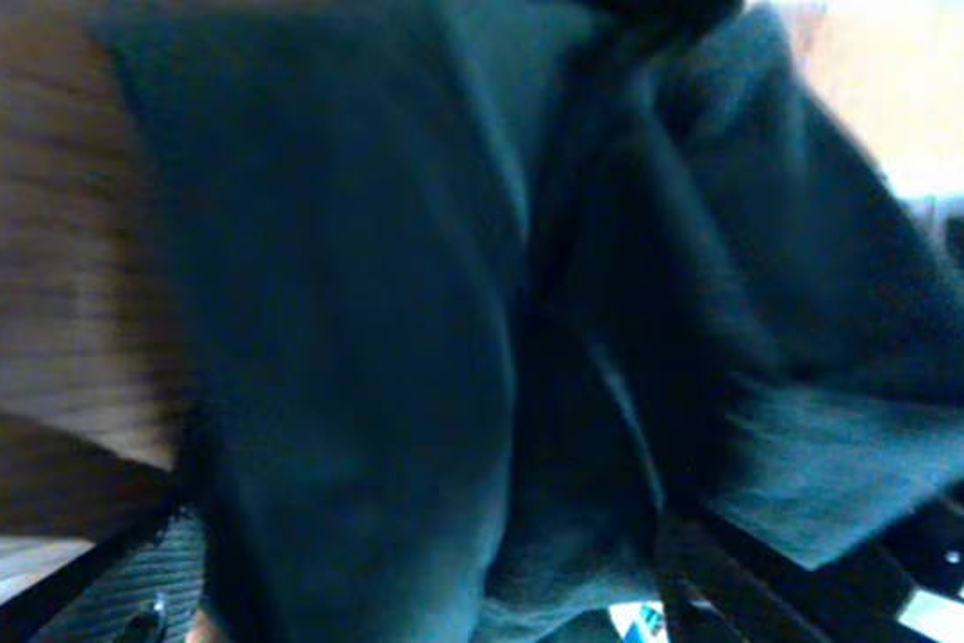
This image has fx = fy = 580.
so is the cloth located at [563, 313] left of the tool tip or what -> No.
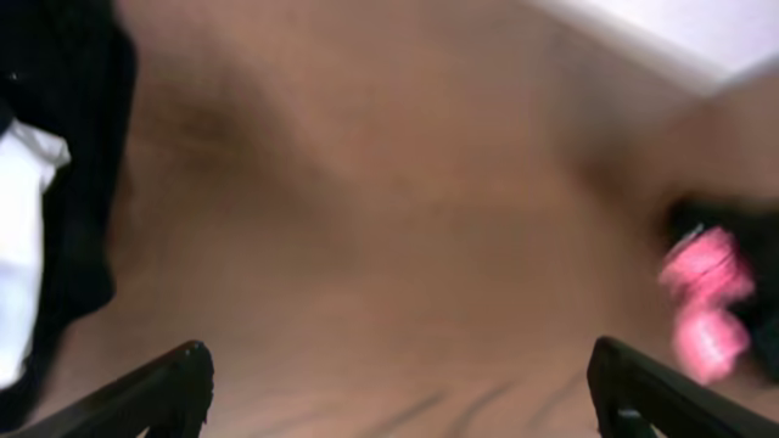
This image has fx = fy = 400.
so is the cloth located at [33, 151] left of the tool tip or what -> Yes.
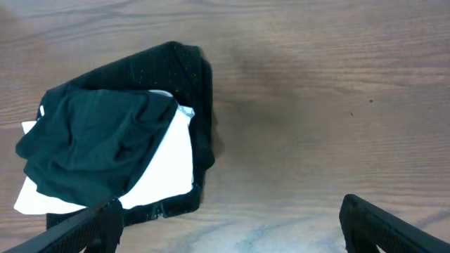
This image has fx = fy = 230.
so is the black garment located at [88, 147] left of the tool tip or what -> Yes.
